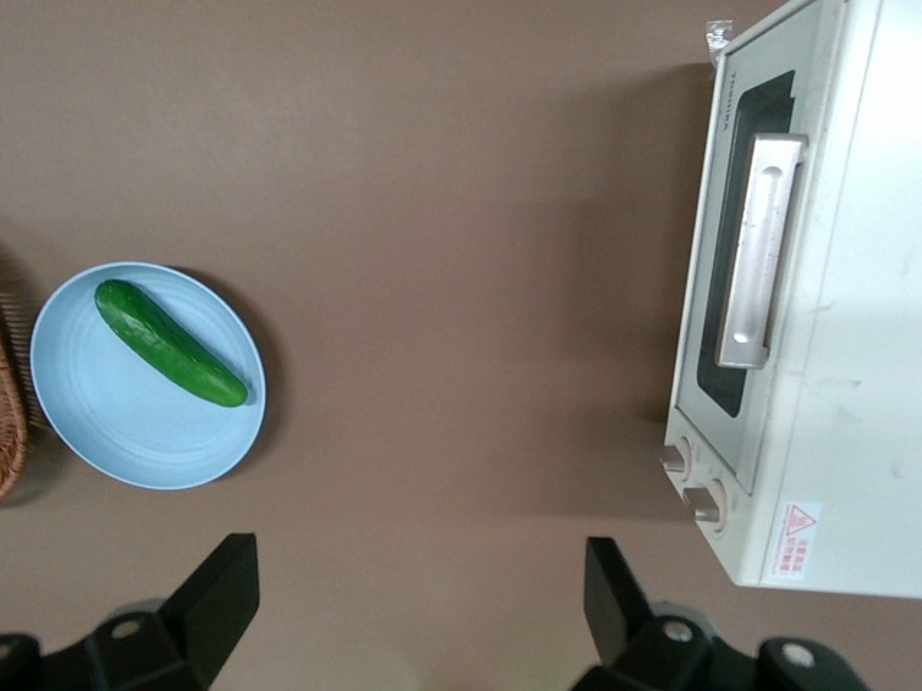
Determine the vertical component, in the gripper camera image, of the handle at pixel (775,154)'s offset from the gripper's pointing line.
A. 5.5 inches down
B. 5.5 inches up
Answer:
B
Determine if the end effector, advanced 3.5 inches along its pointing direction, would still be short of the handle.
A. No
B. Yes
Answer:
B
How far do the fingertips need to slide left or right to match up with the handle?
A. 7.1 inches left
B. 7.1 inches right
Answer:
B
